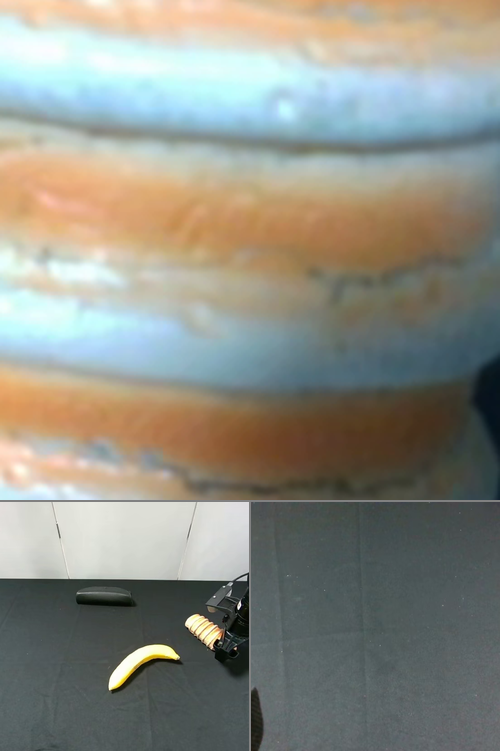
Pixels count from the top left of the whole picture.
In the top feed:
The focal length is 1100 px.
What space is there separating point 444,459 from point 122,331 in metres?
0.03

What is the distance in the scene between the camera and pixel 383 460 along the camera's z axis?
8.9 cm

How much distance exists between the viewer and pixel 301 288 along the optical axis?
8.1 cm

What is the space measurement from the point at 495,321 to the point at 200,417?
2.5cm

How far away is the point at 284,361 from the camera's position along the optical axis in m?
0.08

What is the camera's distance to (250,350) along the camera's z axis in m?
0.08

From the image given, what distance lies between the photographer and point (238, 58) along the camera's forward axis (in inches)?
2.88

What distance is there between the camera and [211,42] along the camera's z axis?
73 millimetres

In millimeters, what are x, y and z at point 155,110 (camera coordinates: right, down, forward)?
(-6, -9, 74)

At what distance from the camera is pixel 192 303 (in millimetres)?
79

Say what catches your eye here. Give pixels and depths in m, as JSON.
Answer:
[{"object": "loaf", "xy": [164, 213], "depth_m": 0.077}]

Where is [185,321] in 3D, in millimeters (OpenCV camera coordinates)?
(-5, 5, 79)

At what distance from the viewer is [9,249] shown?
0.08 metres
